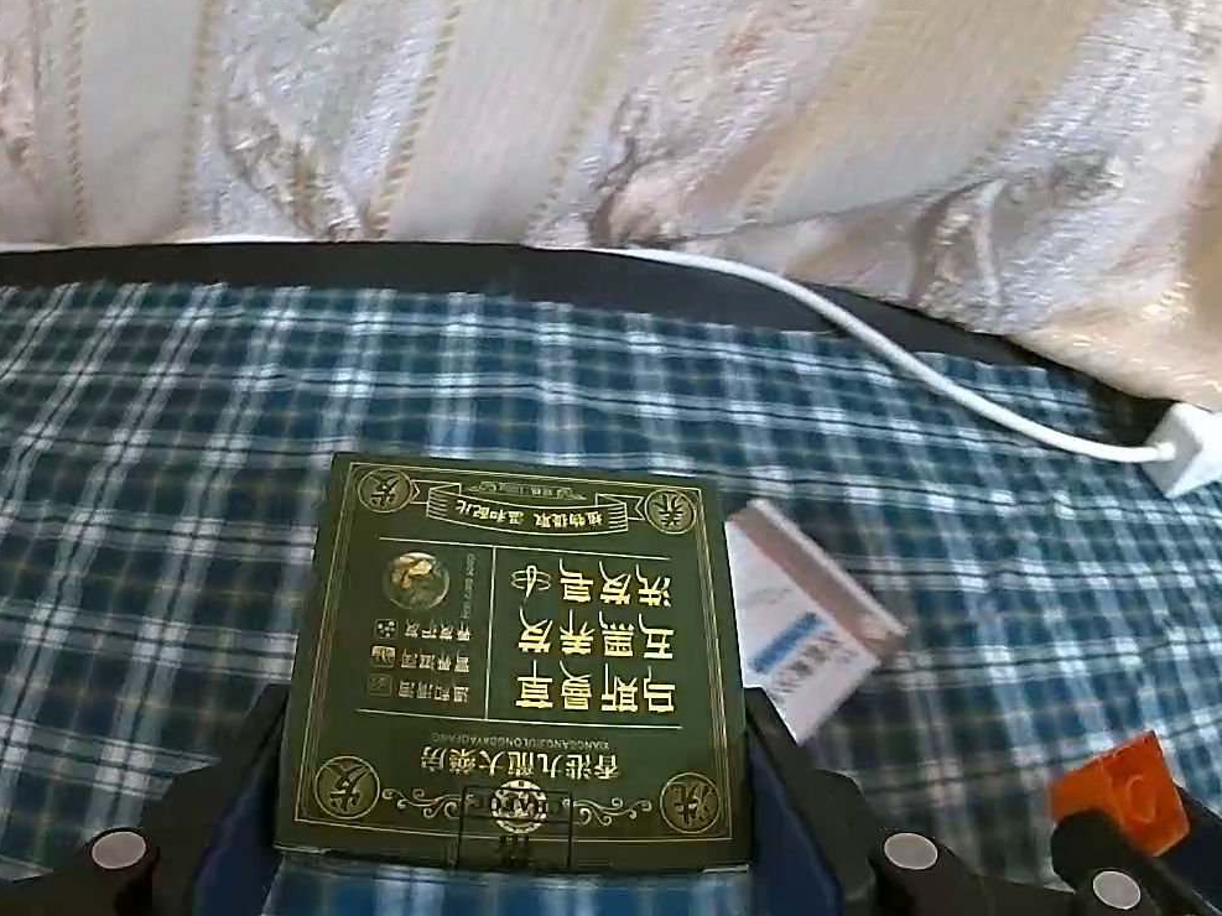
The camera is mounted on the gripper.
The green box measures 0.06 m across.
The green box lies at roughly 0.10 m from the camera.
